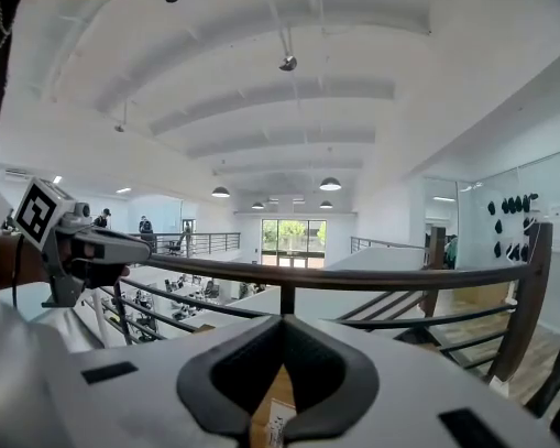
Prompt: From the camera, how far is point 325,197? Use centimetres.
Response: Roughly 612.1 cm from the viewpoint.

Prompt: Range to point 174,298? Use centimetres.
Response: 81.0 cm or so.

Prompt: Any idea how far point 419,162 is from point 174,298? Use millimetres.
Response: It's about 3139 mm.

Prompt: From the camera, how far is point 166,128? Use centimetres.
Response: 342.5 cm from the camera.

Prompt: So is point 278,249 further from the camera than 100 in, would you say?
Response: yes

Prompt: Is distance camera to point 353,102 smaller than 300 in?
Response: yes

